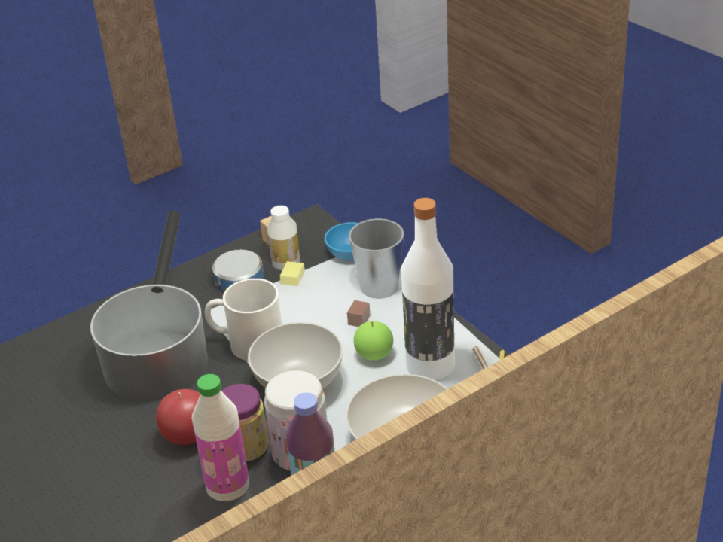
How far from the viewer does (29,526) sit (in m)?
1.679

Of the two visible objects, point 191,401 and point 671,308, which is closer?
point 671,308

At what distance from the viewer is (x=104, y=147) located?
4.150m

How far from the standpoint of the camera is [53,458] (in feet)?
5.842

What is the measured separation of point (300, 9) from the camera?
193.62 inches

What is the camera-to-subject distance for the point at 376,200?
12.462 ft

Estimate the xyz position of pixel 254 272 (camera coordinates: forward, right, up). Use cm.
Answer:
(205.4, -18.0, -0.2)

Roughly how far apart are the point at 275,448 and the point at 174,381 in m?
0.232

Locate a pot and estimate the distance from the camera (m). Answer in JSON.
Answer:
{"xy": [151, 331], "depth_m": 1.990}

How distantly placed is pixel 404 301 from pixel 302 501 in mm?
695

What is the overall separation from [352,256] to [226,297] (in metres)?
0.273

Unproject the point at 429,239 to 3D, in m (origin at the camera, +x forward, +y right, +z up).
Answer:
(1.728, 0.097, 0.045)

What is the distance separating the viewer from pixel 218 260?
2.083 meters

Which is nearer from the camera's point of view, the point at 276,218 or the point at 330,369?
the point at 330,369

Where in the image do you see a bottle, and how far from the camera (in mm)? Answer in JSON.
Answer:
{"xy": [428, 299], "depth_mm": 1766}

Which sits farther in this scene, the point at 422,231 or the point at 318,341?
the point at 318,341

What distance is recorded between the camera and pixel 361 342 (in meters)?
1.876

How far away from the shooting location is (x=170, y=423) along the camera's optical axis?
1.741 m

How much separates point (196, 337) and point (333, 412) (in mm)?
240
